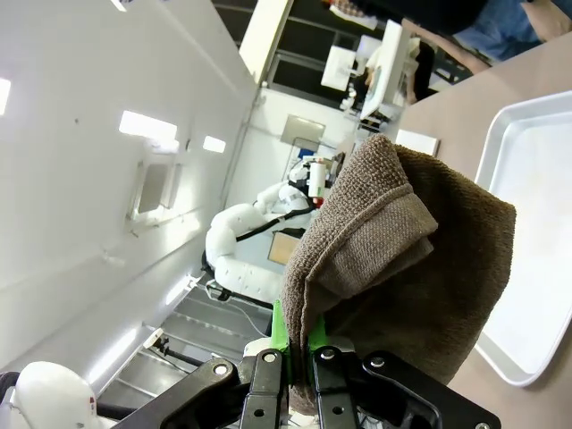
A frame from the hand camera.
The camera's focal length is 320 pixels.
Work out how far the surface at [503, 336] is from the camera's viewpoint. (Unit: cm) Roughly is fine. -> approximately 34 centimetres
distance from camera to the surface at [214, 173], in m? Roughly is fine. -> approximately 4.73 metres
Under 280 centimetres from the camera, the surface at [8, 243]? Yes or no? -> yes
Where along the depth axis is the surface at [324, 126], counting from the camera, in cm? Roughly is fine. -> approximately 542 centimetres
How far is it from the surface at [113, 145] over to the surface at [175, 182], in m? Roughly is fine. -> approximately 1.30 metres
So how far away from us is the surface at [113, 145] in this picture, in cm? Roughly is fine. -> approximately 230 centimetres
